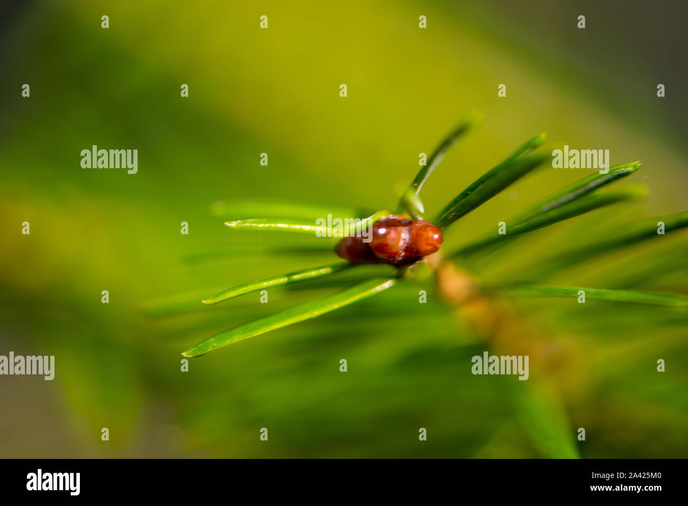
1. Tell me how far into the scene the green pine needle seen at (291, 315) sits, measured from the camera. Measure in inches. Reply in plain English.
The camera sees the green pine needle seen at (291, 315) at a depth of 2.2 inches.
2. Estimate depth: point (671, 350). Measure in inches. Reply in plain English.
From the viewpoint of this photo, point (671, 350) is 3.0 inches away.
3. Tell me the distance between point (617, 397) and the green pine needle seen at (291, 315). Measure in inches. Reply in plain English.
The segment joining point (617, 397) and the green pine needle seen at (291, 315) has a length of 1.6 inches.
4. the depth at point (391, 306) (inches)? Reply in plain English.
Point (391, 306) lies at roughly 3.0 inches from the camera.
